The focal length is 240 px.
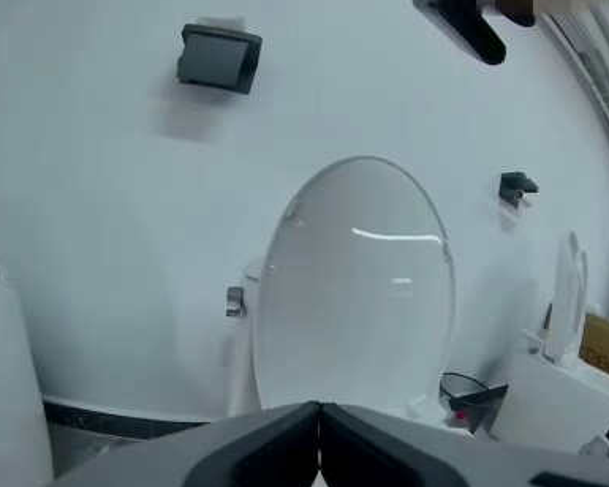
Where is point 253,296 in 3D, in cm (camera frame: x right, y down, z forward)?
(-6.6, 6.8, 30.1)

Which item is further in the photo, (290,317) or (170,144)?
(170,144)

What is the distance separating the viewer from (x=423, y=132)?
2.269 ft

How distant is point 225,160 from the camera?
55.6 centimetres

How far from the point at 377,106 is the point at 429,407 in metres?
0.752

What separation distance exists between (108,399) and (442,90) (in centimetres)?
143.3

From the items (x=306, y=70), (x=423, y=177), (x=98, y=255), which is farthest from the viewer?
(x=423, y=177)

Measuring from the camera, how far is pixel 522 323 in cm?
96.4

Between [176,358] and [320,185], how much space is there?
1.846 feet

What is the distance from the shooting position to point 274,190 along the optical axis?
58.8 cm

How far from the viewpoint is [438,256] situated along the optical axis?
39.1 cm

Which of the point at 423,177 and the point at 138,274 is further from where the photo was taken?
the point at 423,177

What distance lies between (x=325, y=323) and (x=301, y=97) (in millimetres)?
561

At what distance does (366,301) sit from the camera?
0.345 m

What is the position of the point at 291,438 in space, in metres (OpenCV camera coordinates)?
(-0.005, 0.069, 0.067)

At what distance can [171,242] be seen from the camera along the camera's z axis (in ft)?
1.750

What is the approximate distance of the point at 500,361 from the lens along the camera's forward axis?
0.940 meters

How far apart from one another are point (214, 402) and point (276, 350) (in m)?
0.472

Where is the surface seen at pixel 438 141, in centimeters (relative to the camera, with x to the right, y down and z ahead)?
(43.0, -34.8, 71.0)

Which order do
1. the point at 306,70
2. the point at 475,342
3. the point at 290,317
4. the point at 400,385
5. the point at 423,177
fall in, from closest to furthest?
the point at 290,317
the point at 400,385
the point at 306,70
the point at 423,177
the point at 475,342

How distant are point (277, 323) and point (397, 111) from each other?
2.276ft

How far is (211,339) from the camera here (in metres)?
0.566
